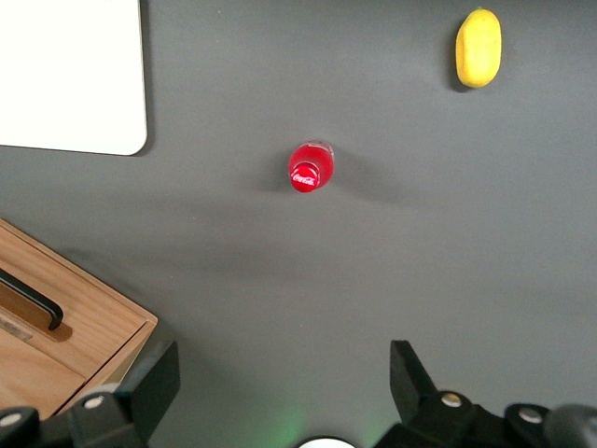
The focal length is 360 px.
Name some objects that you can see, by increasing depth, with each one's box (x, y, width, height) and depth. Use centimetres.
1. red coca-cola bottle: [288, 141, 46, 52], 33.8 cm
2. yellow mango: [455, 8, 47, 80], 41.1 cm
3. white rectangular board: [0, 0, 147, 155], 50.1 cm
4. wooden drawer box: [0, 219, 157, 199], 51.8 cm

